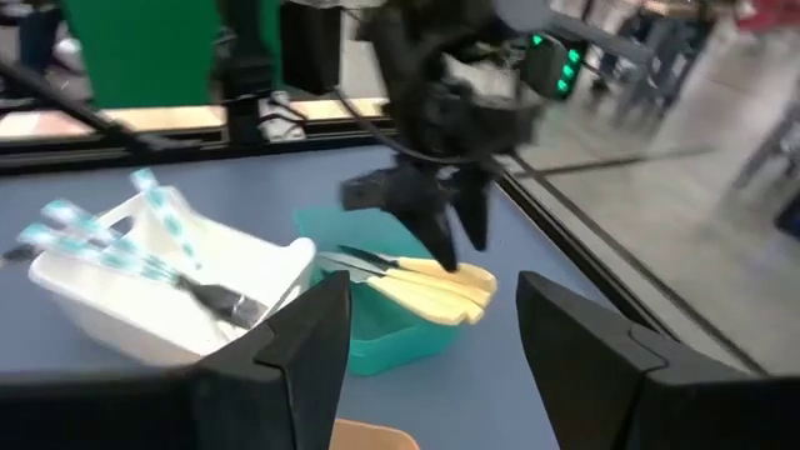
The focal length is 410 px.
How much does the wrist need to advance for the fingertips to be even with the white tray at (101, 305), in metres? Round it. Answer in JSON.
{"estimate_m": 0.16}
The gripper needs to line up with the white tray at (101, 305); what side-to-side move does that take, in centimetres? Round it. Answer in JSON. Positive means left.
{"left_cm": 23}
